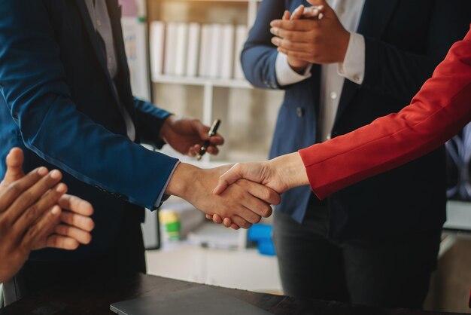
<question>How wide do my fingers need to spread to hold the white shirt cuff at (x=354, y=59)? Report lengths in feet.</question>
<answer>0.2 feet</answer>
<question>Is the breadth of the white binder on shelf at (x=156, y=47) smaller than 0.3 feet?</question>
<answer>yes</answer>
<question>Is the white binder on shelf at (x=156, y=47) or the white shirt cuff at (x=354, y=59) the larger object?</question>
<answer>the white binder on shelf</answer>
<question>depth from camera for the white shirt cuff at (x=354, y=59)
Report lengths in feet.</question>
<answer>6.8 feet</answer>
